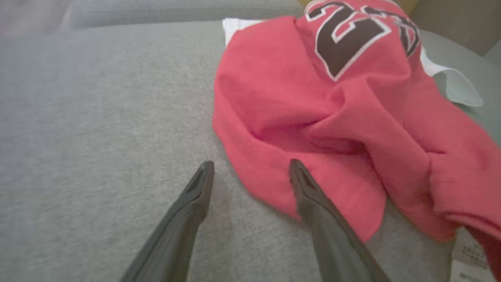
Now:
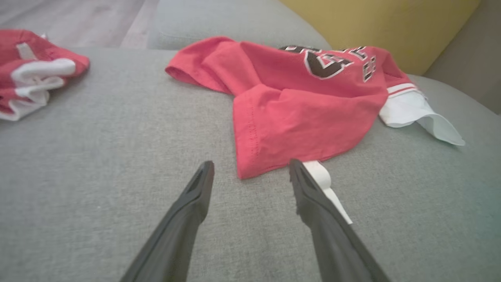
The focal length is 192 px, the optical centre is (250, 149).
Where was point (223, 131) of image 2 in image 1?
[148, 143]
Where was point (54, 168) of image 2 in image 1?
out of view
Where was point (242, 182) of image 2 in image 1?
hidden
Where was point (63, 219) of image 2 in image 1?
out of view
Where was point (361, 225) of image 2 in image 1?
[387, 267]
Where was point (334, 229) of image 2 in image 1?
on the gripper
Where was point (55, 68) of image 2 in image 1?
out of view
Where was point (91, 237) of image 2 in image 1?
out of view
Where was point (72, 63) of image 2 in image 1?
out of view
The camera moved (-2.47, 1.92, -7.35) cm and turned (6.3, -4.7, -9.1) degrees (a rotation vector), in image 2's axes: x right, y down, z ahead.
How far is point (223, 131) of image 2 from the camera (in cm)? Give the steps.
In image 1: (148, 143)
Lens distortion: small
Without the rotation = (148, 143) rotated by (-6.3, 4.7, 9.1) degrees = (168, 150)
Parallax in x = 168 - 223 = -55 px
Pixels from centre = 168 - 250 = -82 px
Depth = (focal length · move right - pixels from centre · move ahead) / parallax = (192 · (-2.47) - (-82) · (-7.35)) / (-55) = (-474.24 - 602.7) / (-55) = -1076.94 / (-55) = 19.6 cm
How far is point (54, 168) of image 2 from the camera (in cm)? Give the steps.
In image 1: out of view, so can't triangulate
Depth by eye ≈ 14.2 cm
